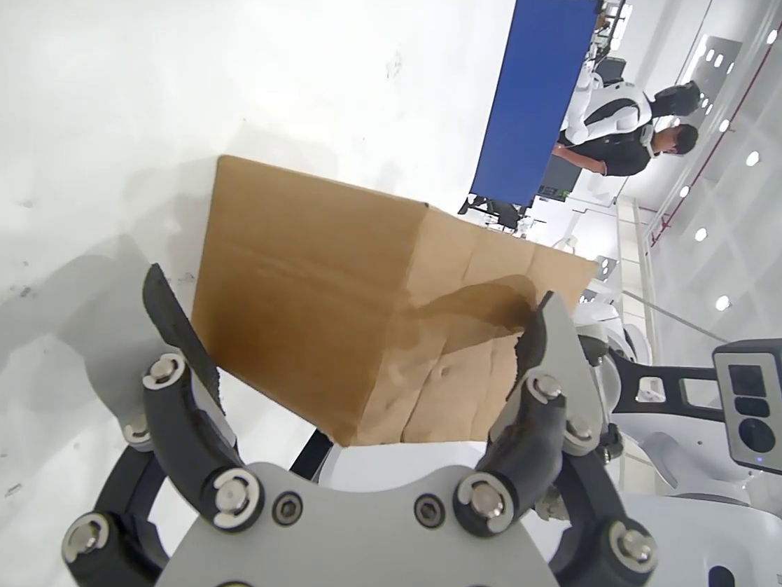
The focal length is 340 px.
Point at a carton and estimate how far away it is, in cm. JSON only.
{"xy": [313, 291], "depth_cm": 10.8}
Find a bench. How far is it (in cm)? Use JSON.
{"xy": [47, 235], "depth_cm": 8.1}
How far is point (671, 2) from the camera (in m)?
4.74
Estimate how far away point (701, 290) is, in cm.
543.5
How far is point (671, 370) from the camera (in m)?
0.22
